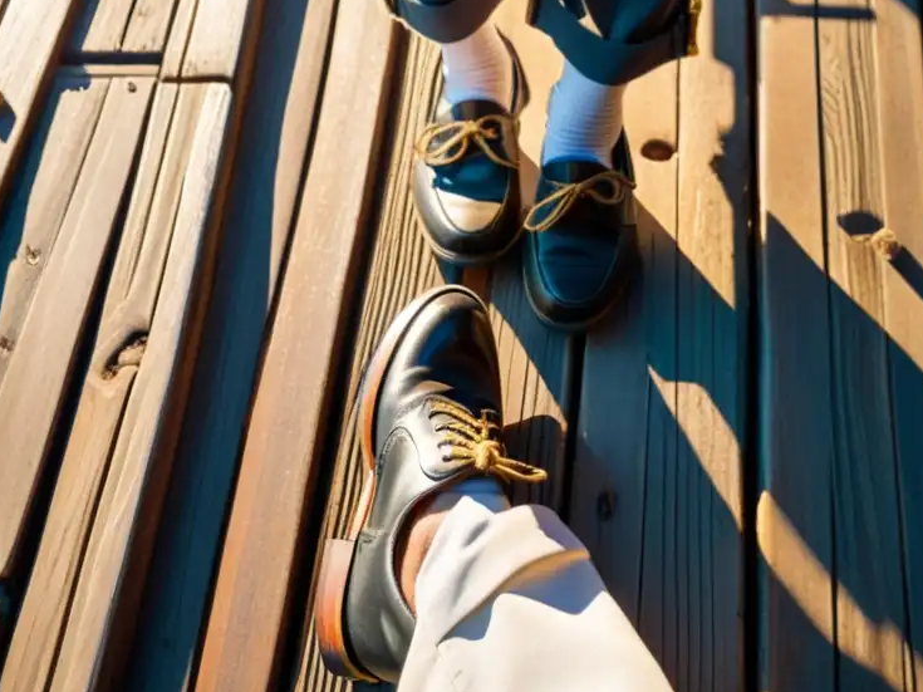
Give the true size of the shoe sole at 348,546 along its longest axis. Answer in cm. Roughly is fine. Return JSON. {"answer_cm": 26}
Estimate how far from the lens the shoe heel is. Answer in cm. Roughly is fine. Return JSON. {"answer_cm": 80}
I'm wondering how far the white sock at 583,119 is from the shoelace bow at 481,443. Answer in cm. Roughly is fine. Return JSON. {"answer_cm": 26}
